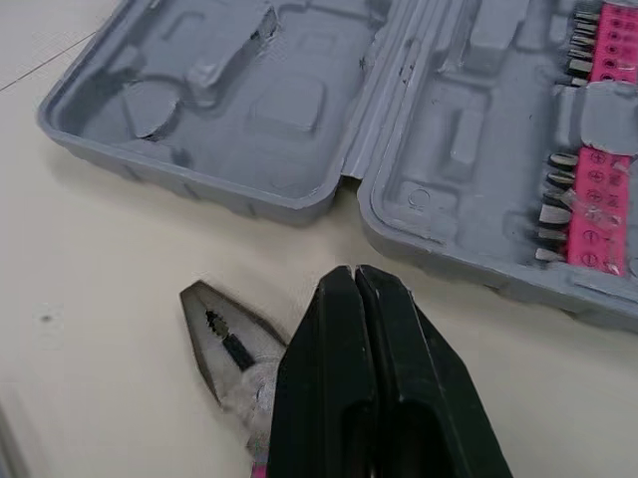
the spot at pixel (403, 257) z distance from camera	14 centimetres
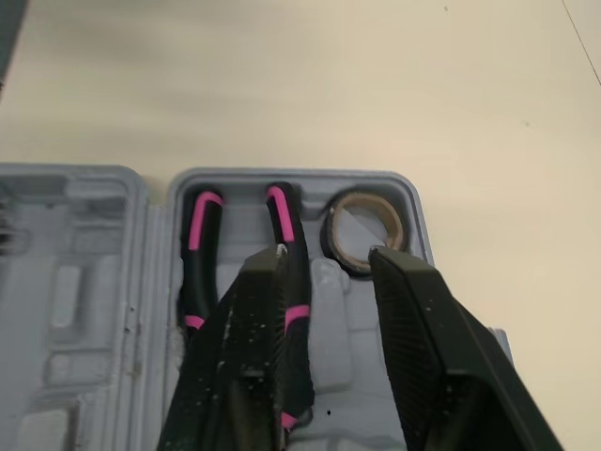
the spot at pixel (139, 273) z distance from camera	15 centimetres
